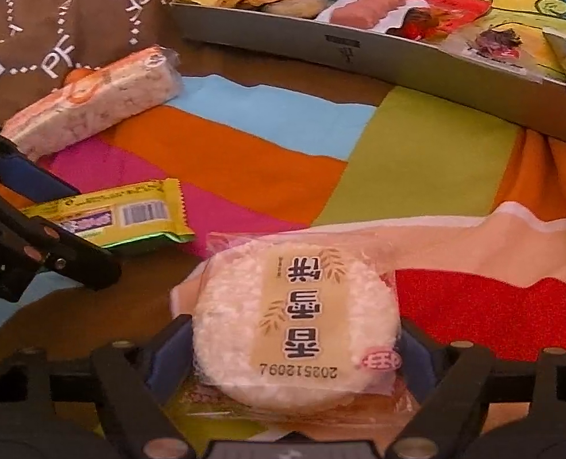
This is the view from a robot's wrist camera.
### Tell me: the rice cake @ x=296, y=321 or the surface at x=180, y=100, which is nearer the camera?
rice cake @ x=296, y=321

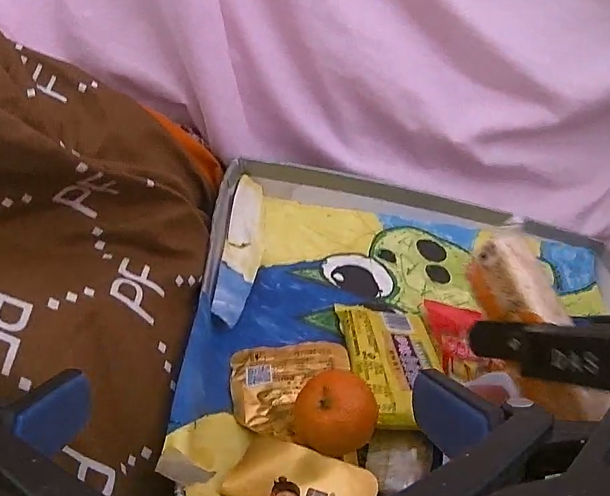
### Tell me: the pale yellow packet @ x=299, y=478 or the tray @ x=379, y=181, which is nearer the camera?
pale yellow packet

